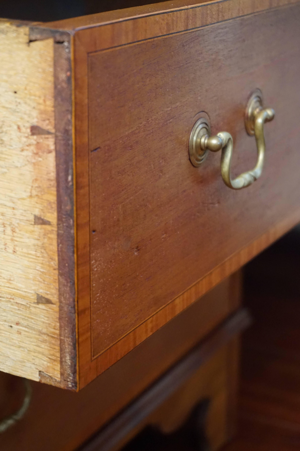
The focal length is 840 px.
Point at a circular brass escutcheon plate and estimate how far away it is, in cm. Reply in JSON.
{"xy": [196, 140], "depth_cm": 45.8}
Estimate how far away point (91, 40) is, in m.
0.37
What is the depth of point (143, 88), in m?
0.41
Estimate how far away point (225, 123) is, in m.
0.49
